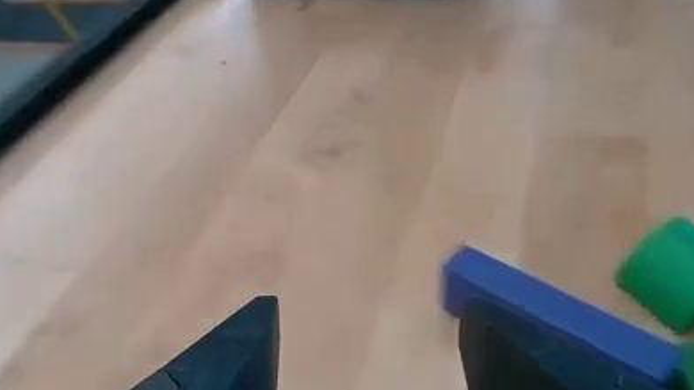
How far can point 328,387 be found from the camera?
0.198 m

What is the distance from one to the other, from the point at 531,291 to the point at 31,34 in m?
3.087

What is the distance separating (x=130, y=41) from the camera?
0.437 metres

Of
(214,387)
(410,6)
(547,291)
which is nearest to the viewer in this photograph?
(214,387)

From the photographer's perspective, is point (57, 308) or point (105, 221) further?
point (105, 221)

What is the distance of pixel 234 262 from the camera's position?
9.82 inches

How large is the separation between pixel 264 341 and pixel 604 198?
20.8 centimetres

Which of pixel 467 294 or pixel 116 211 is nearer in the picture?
pixel 467 294

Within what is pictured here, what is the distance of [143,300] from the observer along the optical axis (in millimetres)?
239

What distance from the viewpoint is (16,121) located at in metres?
0.349

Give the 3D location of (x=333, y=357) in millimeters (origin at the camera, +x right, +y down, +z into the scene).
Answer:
(-5, 59, 207)

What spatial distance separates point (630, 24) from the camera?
0.364m

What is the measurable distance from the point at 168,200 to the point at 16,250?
0.254ft

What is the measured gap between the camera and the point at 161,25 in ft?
1.486

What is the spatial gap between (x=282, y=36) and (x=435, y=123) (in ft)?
0.510

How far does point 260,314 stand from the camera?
9.5cm

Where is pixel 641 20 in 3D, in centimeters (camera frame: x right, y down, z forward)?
(17.7, -10.5, 36.4)

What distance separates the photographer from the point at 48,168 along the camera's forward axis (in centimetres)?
32.3

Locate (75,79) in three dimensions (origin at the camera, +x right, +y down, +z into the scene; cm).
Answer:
(-18.7, -7.9, 39.2)

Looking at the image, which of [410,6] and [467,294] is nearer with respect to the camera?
[467,294]

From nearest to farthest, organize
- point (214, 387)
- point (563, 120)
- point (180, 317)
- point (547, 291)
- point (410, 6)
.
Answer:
point (214, 387), point (547, 291), point (180, 317), point (563, 120), point (410, 6)

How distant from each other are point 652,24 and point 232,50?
0.873 ft

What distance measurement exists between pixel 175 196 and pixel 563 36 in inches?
9.78
